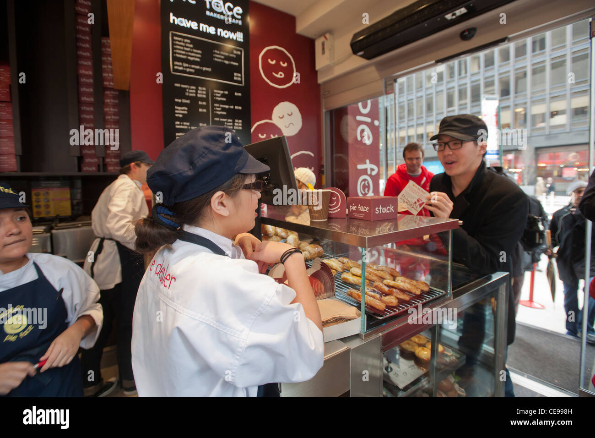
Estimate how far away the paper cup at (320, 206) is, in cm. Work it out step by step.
Edges: (319, 188), (319, 221)
Physical size ≈ 15.1 cm
Size in pixels = 221 − 188 = 33 px
Focal length ≈ 300 px
Depth = focal length × physical size / size in pixels = 300 × 15.1 / 33 = 137.3 cm
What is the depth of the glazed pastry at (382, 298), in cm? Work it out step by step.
Edges: (365, 292), (398, 304)
Physical size ≈ 14.3 cm
Size in pixels = √((398 − 365)² + (304 − 292)²) = 35 px
Depth = focal length × physical size / size in pixels = 300 × 14.3 / 35 = 122.6 cm
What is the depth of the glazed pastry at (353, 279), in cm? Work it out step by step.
Edges: (340, 275), (370, 284)
Physical size ≈ 13.9 cm
Size in pixels = √((370 − 340)² + (284 − 275)²) = 31 px
Depth = focal length × physical size / size in pixels = 300 × 13.9 / 31 = 134.5 cm
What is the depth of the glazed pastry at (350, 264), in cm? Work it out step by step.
Edges: (337, 258), (359, 268)
Physical size ≈ 12.0 cm
Size in pixels = √((359 − 337)² + (268 − 258)²) = 24 px
Depth = focal length × physical size / size in pixels = 300 × 12.0 / 24 = 150.0 cm
